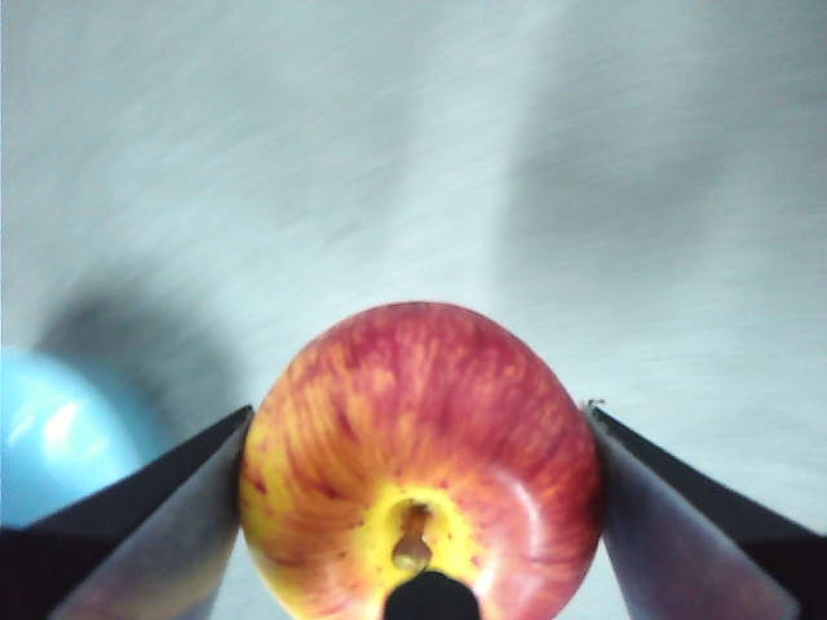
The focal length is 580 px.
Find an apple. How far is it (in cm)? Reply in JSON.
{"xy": [415, 444], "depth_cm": 9.7}
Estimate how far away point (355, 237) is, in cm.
26.4
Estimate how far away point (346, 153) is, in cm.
26.1
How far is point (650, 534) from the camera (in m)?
0.100
